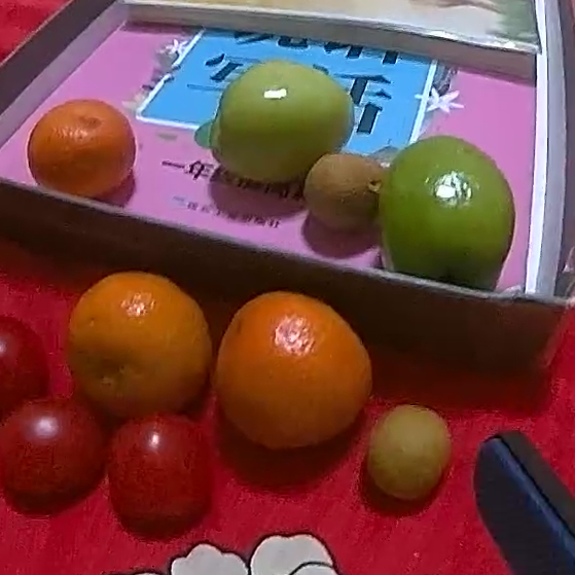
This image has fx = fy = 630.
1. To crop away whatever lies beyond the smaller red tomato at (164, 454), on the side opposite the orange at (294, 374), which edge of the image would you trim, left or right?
left
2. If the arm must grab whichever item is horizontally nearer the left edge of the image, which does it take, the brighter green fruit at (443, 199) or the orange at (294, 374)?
the orange
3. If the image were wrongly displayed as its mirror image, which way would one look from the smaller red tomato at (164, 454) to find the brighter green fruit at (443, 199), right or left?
left
